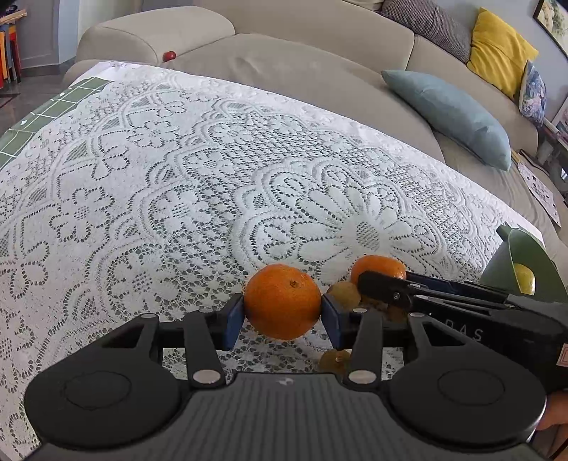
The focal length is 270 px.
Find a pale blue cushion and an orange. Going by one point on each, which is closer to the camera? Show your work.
Pale blue cushion: at (452, 112), depth ≈ 55.2 cm
Orange: at (283, 300), depth ≈ 13.3 cm
Comparison: 13.3 < 55.2
Closer: orange
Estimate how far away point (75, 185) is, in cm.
19.8
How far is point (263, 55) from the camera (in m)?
0.558
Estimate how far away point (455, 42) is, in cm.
78.6
